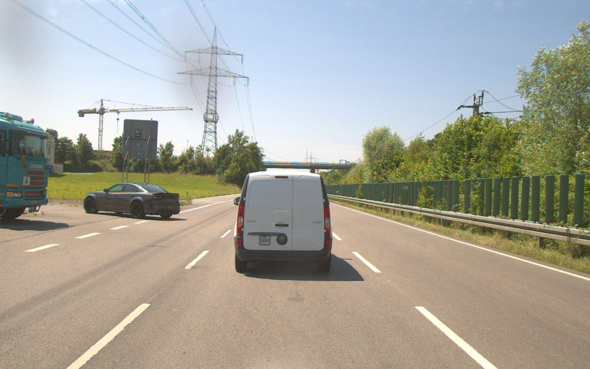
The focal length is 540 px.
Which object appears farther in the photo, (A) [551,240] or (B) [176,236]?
(B) [176,236]

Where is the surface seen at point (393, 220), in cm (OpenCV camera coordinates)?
(481, 167, 2612)

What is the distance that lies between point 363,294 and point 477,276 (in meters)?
2.91

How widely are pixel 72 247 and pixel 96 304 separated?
21.1 ft

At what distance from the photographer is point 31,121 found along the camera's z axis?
19.3 meters

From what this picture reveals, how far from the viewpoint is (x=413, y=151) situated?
43029 millimetres

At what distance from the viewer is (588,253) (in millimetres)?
11999

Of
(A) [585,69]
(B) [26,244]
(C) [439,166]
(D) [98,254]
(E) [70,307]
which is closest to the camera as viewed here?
(E) [70,307]

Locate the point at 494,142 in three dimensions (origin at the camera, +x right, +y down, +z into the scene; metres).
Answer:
(9.43, -1.87, 25.34)

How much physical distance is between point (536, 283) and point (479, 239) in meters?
8.07

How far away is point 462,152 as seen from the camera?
2719cm

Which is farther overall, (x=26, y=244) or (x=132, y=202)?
(x=132, y=202)

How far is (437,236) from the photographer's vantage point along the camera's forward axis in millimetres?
17717

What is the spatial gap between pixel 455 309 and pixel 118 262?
6717mm

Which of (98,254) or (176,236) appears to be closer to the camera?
(98,254)

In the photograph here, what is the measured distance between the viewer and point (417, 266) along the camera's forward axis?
1055 centimetres

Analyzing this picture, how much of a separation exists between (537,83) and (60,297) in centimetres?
1693

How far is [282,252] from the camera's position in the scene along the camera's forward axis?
908 cm

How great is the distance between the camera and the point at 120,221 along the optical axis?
21.5 meters

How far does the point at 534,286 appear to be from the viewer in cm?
864

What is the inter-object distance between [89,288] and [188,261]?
3147mm

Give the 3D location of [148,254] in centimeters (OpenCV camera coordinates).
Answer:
(-322, 146, 1181)

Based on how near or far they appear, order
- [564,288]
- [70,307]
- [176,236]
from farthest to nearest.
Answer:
1. [176,236]
2. [564,288]
3. [70,307]
